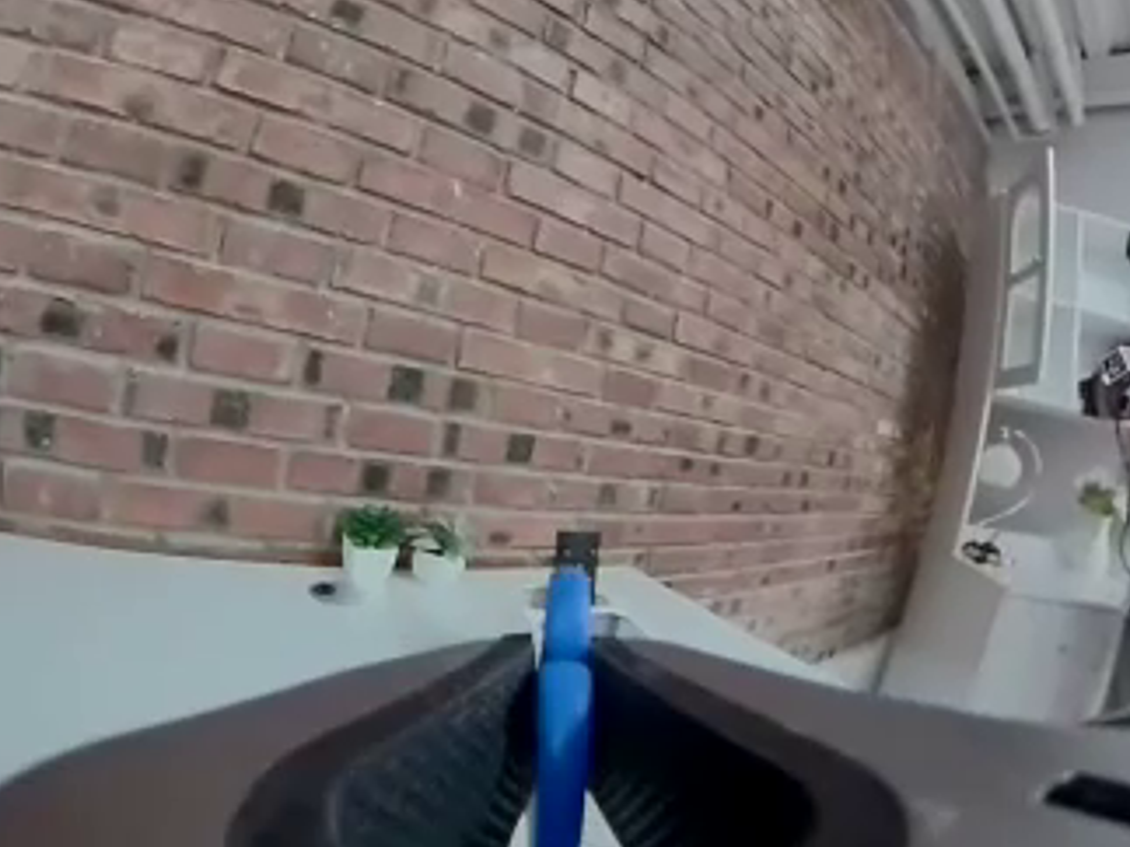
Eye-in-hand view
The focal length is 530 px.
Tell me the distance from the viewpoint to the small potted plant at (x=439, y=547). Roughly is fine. 59 centimeters or so.
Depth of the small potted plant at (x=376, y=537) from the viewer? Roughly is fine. The depth is 56 centimeters.
